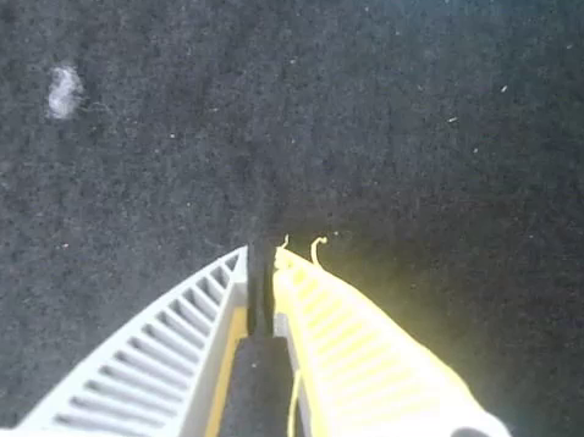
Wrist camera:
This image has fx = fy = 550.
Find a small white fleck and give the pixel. <64, 89>
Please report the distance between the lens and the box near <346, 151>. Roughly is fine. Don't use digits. not in the image
